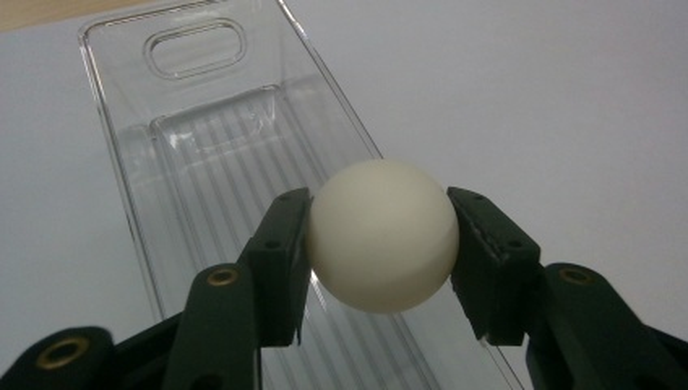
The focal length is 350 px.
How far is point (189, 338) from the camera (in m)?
0.051
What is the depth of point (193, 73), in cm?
23.0
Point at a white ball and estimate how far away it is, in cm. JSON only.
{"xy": [383, 225], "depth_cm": 7.1}
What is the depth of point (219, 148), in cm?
22.9
